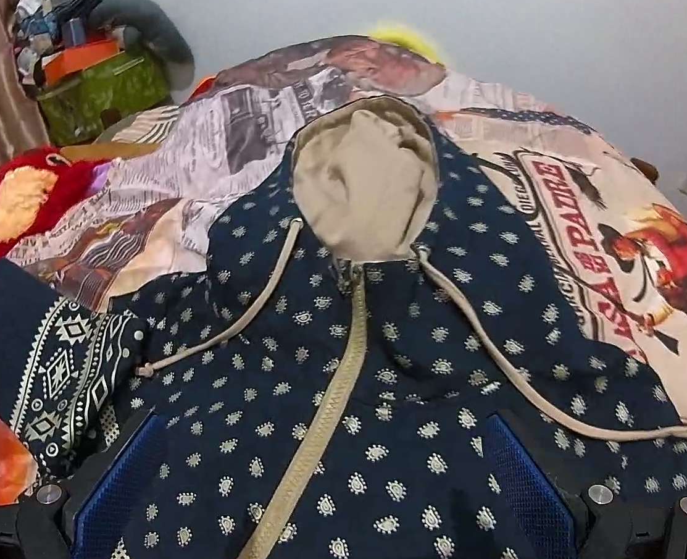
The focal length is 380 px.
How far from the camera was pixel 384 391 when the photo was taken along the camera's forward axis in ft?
0.710

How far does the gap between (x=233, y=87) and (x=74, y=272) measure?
1.225 ft

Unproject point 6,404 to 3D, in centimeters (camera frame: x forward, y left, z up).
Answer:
(21.4, 28.8, -10.3)

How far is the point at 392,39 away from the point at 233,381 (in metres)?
1.289

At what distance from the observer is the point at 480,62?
109.3cm

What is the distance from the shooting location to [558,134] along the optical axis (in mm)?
422

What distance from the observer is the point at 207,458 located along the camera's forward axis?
203 millimetres

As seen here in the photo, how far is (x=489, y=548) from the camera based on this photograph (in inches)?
5.50

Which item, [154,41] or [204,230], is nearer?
[204,230]

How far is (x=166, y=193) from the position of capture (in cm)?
42.2

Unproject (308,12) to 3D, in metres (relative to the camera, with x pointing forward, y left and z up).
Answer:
(1.118, 0.110, 0.965)

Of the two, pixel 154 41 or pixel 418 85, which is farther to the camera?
pixel 154 41

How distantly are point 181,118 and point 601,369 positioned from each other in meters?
0.612

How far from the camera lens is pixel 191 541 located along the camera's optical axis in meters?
0.159

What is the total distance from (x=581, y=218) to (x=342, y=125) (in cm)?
25.7

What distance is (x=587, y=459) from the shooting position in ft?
0.533

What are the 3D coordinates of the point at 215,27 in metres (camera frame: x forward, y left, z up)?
(1.214, 0.493, 1.022)

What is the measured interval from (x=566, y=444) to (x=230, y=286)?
24.2 cm

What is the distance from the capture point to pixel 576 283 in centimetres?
24.8

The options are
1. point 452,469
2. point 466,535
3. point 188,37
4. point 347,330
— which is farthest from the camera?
point 188,37

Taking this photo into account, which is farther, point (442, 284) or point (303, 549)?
point (442, 284)

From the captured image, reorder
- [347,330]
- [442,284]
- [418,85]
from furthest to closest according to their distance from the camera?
[418,85]
[347,330]
[442,284]

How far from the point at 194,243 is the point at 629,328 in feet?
1.251
